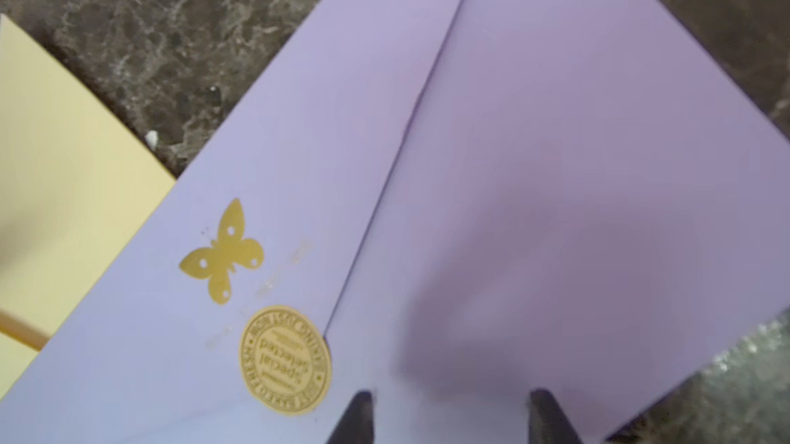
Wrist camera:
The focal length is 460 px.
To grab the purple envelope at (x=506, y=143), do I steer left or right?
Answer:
Right.
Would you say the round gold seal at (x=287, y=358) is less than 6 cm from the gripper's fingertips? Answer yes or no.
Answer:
Yes.
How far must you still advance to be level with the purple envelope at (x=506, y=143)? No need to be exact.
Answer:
About 1 in.
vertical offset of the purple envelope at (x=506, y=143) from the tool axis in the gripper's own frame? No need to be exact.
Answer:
2 in up.
